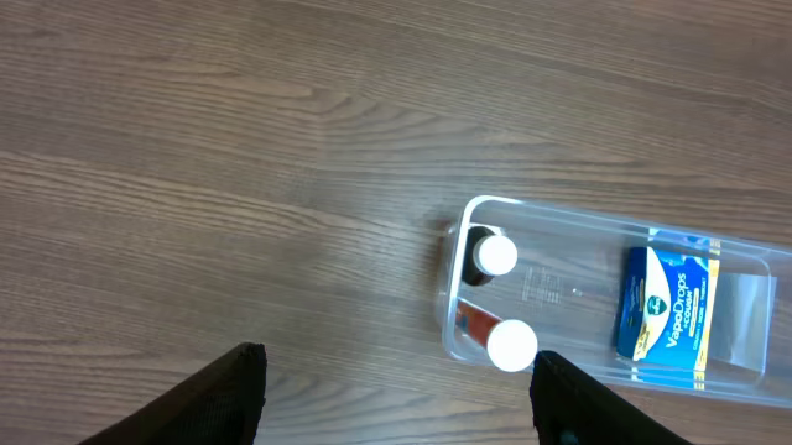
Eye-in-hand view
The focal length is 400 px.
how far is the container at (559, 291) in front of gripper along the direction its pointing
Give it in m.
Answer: roughly 0.276 metres
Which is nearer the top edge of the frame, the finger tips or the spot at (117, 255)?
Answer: the spot at (117, 255)
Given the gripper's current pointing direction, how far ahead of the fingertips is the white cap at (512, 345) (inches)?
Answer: roughly 5.3 inches
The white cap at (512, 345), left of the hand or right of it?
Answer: right
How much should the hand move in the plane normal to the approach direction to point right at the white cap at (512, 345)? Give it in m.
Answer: right: 0.077 metres, then down: 0.118 metres
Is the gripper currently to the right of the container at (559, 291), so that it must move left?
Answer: no
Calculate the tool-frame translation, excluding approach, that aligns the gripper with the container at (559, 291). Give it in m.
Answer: right: 0.170 metres, then down: 0.176 metres
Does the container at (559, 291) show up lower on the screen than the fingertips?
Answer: no
